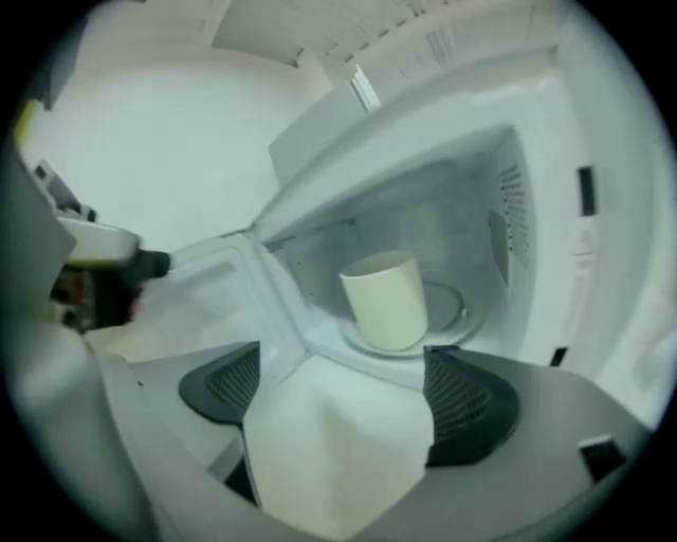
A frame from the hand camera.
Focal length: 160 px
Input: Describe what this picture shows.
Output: A wrist camera looks past two dark gripper fingertips at an open white microwave with a pale cup on its turntable.
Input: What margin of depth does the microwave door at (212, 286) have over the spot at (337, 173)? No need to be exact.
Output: ~3in
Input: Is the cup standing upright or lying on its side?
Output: Upright
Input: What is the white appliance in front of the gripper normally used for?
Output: Heating food and drinks
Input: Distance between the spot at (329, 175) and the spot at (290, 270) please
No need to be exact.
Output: ~7in
